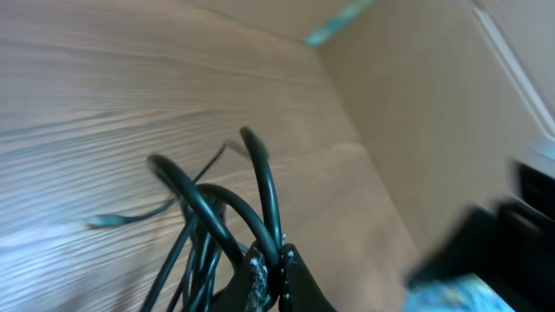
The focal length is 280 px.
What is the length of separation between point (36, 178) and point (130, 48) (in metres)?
0.24

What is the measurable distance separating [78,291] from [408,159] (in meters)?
0.87

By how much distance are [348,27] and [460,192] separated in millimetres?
630

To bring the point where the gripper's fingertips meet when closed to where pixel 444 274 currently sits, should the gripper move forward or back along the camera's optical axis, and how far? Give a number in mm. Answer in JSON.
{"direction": "forward", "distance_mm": 107}

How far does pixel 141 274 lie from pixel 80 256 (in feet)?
0.20

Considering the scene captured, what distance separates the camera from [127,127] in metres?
0.36

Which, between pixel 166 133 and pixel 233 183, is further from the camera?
pixel 233 183

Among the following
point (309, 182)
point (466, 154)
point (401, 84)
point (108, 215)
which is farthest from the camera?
point (401, 84)

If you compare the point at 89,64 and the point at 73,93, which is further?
the point at 89,64

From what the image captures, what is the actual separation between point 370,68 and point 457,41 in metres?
0.24

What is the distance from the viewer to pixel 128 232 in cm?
31.0

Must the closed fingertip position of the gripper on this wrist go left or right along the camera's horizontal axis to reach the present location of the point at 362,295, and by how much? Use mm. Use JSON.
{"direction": "right", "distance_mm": 172}

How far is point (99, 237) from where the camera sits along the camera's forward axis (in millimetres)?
288

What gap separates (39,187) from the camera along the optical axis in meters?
0.27

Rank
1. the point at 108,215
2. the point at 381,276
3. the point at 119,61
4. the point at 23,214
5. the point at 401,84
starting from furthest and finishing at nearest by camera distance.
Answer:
the point at 401,84 > the point at 381,276 > the point at 119,61 > the point at 108,215 > the point at 23,214

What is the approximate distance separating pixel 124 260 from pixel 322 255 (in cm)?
35.3

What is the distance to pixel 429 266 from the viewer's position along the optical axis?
0.655 ft

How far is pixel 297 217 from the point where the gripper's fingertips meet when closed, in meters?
0.44

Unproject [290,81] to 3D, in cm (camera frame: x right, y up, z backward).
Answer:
(3.1, 20.0, -75.5)

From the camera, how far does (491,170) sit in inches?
30.34

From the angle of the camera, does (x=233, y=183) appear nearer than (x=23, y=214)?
No

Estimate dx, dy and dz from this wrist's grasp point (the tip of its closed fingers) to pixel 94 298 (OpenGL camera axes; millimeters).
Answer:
(-173, -101, -168)

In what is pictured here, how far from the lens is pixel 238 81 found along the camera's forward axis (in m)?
0.59

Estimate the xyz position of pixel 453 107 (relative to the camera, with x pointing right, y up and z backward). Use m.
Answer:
(0.502, 0.141, -0.799)

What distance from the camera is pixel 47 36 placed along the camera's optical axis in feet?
1.11

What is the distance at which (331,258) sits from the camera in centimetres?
55.2

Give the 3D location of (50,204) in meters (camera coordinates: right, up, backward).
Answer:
(-0.221, -0.047, -0.271)
